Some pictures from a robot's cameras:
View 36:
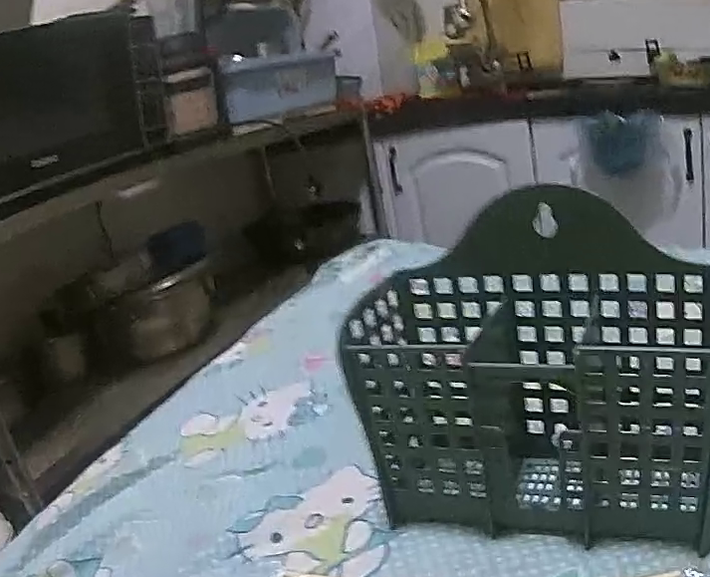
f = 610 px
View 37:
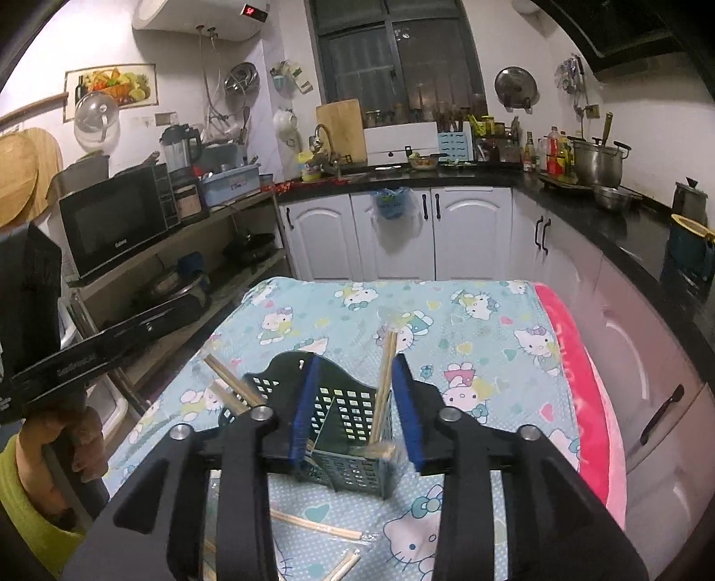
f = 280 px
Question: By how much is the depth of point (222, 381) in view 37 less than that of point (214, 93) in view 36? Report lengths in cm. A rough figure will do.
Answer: 71 cm

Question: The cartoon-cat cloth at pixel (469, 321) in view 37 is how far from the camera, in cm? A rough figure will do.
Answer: about 50 cm

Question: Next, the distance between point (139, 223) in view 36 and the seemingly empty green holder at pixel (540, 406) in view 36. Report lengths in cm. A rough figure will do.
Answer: about 134 cm

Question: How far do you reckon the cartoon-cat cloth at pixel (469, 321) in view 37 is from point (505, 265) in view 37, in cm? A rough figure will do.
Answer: about 99 cm

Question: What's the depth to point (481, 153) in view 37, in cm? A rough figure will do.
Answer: about 142 cm

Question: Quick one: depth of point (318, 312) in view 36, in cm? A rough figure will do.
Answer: about 69 cm

